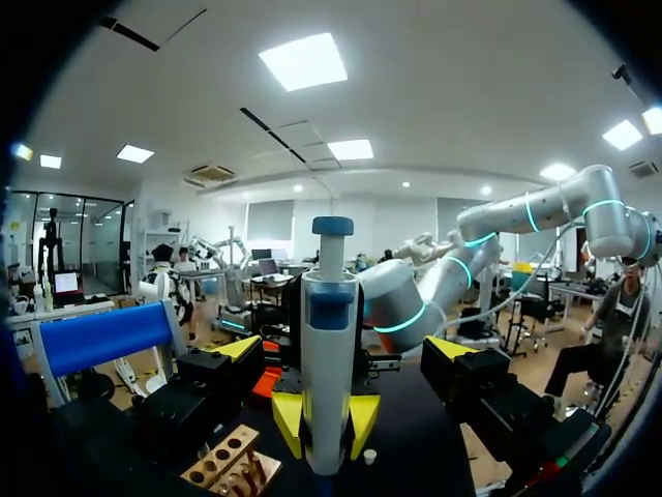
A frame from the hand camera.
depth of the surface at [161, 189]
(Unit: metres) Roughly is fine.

3.41 metres

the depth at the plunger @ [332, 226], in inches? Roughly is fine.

3 inches

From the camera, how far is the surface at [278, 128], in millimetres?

2317 millimetres

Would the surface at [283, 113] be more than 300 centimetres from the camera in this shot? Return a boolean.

False

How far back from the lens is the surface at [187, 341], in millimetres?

1992 millimetres

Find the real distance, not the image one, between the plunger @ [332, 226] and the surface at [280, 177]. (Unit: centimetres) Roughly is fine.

437 centimetres

